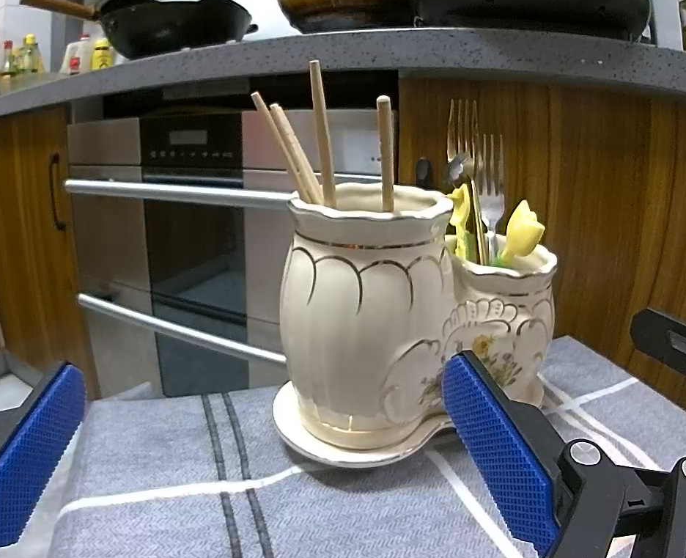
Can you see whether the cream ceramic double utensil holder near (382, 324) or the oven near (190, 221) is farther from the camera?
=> The oven.
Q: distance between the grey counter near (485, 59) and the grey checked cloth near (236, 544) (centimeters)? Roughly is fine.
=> 44 centimeters.
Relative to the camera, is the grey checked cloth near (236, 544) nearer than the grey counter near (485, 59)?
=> Yep.
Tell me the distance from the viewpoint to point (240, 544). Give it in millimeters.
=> 189 millimeters.
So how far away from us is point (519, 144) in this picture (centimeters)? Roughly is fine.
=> 43 centimeters.
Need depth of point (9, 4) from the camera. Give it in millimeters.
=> 1000 millimeters.
